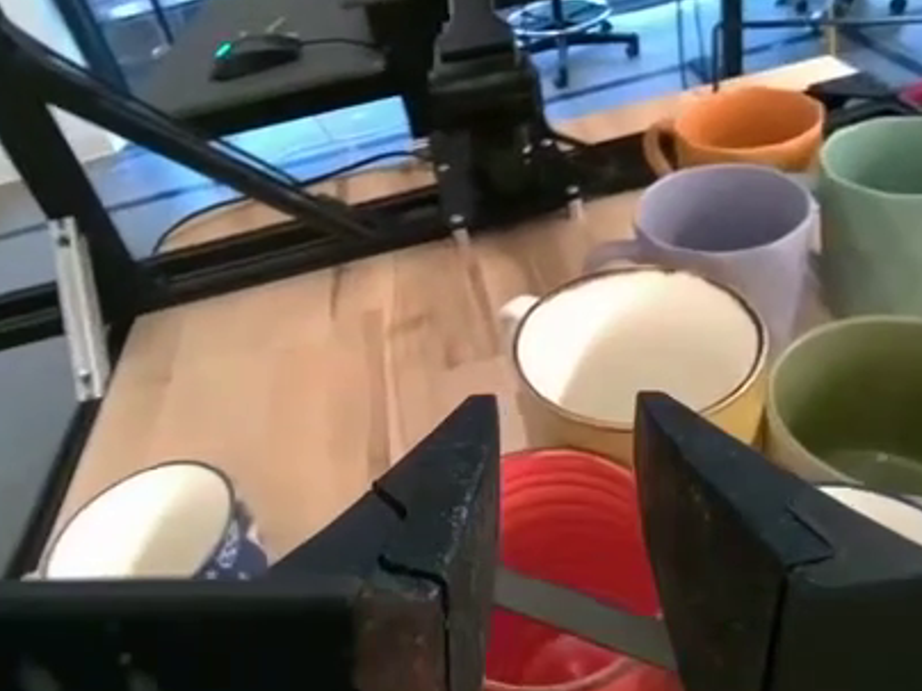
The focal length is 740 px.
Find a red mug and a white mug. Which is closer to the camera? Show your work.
Red mug: at (569, 493), depth ≈ 25.5 cm
White mug: at (640, 329), depth ≈ 30.4 cm
Depths: 25.5 < 30.4
Closer: red mug
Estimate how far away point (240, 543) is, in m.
0.322
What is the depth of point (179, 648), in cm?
3.5
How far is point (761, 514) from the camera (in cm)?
6.9
